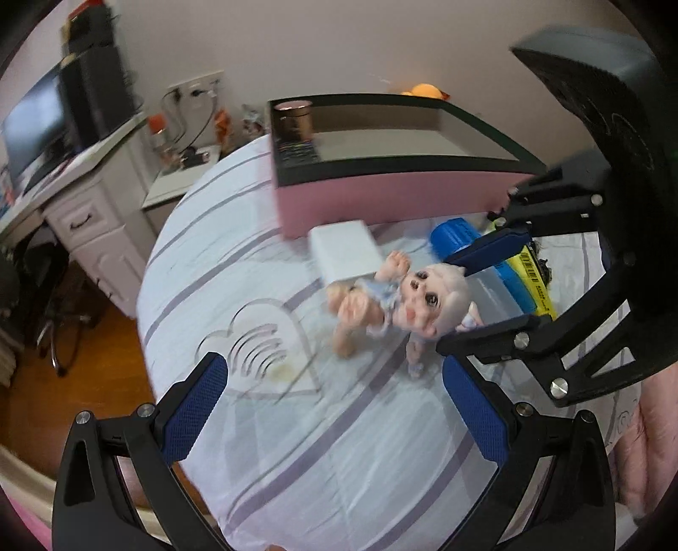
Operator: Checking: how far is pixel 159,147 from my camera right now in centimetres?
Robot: 76.0
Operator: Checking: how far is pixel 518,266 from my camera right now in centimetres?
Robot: 16.5
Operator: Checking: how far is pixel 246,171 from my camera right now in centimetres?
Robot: 26.3
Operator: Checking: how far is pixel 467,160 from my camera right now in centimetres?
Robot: 17.6
